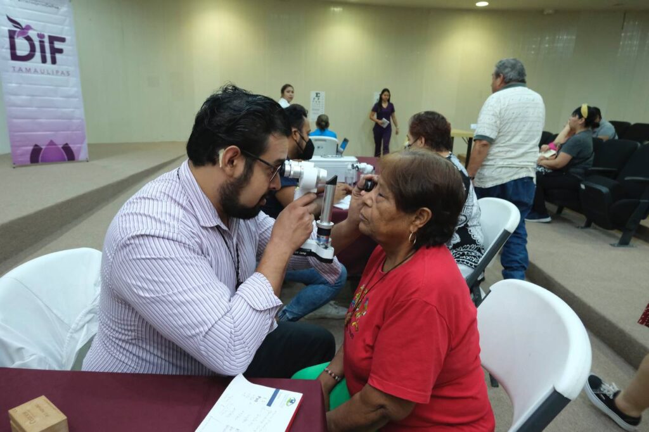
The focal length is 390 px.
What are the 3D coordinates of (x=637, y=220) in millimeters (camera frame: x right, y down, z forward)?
(2775, 36, 3422)

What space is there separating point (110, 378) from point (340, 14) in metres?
8.35

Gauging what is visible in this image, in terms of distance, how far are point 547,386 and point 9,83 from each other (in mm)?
4971

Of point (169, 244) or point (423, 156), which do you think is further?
point (423, 156)

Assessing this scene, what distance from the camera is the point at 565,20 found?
791cm

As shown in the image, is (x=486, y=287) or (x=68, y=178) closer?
(x=486, y=287)

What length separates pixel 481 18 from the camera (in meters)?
8.07

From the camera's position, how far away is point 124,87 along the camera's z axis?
276 inches

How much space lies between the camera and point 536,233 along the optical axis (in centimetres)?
395

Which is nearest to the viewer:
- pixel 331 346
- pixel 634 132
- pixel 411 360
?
pixel 411 360

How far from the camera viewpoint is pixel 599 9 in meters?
7.54

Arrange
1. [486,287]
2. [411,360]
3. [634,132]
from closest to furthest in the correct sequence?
[411,360] → [486,287] → [634,132]

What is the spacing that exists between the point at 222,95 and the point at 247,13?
7403 millimetres

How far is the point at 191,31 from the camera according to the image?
285 inches

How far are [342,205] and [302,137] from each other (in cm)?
51

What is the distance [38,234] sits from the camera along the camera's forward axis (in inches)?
110

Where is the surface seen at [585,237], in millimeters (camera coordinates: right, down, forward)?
(2576, 210, 3816)

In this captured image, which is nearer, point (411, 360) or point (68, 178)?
point (411, 360)

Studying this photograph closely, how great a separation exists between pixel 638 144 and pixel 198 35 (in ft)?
23.1

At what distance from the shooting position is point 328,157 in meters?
2.80

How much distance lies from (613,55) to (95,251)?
32.7ft

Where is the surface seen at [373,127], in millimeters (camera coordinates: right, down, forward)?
(1064, -1914, 8367)

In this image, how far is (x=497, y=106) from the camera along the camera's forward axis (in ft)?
8.93
